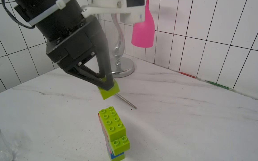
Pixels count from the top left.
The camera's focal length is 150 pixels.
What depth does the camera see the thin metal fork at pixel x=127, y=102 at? About 0.491 m
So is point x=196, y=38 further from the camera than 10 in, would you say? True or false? True
